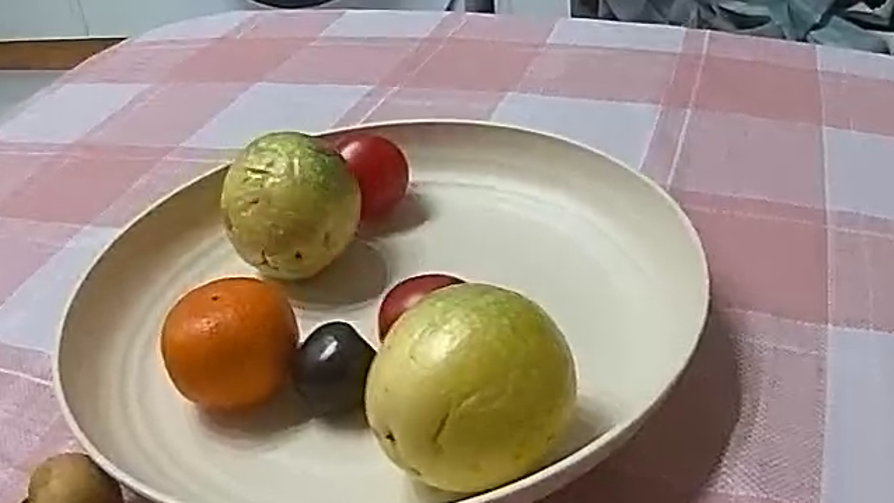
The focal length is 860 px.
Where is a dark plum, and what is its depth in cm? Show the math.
Position in the image: (332, 366)
Opposite edges: (320, 417), (342, 321)
Apparent size = √((342 - 320)² + (417 - 321)²) = 98 px
Actual size ≈ 2.6 cm
Distance = focal length × actual size / apparent size = 860 × 2.6 / 98 = 22.8 cm
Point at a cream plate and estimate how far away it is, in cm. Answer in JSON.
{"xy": [596, 240], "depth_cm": 28.1}
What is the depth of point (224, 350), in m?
0.224
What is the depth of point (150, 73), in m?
0.485
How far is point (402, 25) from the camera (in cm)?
49.5
